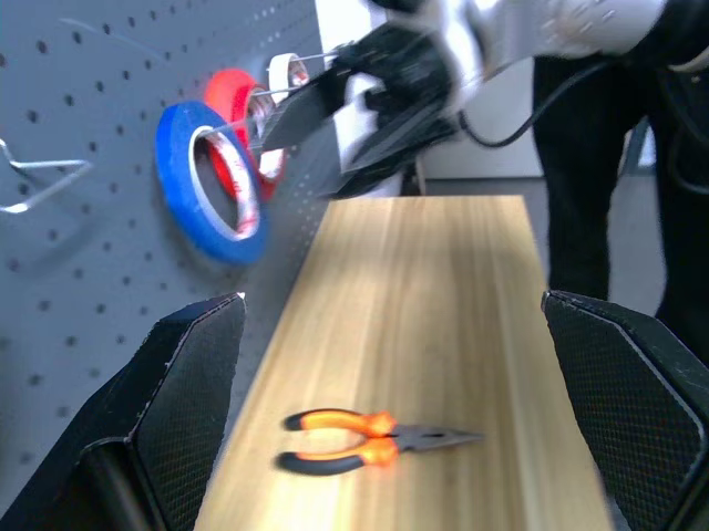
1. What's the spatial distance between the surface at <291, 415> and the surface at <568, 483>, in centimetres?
roughly 21.6 centimetres
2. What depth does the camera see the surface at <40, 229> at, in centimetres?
roughly 20.6 centimetres
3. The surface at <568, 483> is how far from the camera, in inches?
roughly 12.1 inches
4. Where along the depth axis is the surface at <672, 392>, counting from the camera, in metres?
roughly 0.062 metres
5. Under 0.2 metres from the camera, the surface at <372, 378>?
no
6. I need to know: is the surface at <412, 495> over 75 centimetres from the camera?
no
